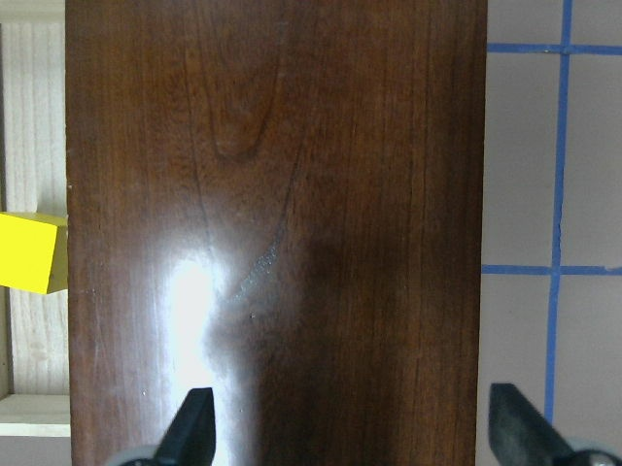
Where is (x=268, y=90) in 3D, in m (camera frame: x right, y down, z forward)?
(-0.027, -0.088, 0.276)

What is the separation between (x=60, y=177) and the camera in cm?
36.3

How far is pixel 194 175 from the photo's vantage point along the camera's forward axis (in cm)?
27.8

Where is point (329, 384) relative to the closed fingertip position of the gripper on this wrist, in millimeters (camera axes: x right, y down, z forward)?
(-2, 37, 124)

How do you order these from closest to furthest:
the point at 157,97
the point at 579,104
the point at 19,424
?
the point at 157,97 → the point at 19,424 → the point at 579,104

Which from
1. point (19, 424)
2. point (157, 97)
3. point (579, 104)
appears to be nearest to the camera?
point (157, 97)

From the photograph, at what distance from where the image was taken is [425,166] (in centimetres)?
27.8

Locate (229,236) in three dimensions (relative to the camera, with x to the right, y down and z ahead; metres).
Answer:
(-0.052, 0.001, 0.280)

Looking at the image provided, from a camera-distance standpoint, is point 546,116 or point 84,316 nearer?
point 84,316

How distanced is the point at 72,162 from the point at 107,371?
5.19 inches

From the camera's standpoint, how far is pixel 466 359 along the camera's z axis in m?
0.284

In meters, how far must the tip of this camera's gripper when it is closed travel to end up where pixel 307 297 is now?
0.124

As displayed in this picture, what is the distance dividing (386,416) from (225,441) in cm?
10.3

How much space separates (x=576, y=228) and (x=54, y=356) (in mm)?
530

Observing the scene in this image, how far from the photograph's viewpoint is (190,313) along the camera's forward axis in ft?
0.924

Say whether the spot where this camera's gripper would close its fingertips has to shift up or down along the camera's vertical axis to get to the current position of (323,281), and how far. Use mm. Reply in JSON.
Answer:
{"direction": "up", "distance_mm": 29}

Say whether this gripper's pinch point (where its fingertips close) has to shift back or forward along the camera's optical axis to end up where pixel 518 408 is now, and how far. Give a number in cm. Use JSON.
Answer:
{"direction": "back", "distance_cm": 3.4}

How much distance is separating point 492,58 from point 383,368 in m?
0.371

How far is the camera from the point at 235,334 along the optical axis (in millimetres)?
282

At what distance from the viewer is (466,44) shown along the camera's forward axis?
0.275 m

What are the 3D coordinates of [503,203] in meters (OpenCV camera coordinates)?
(0.209, -0.035, 0.494)

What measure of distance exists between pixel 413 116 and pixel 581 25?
0.341m

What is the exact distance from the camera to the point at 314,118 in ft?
0.908

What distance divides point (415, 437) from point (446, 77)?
0.226m

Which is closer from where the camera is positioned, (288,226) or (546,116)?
(288,226)

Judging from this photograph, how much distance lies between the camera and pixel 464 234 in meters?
0.280

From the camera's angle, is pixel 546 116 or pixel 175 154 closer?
pixel 175 154
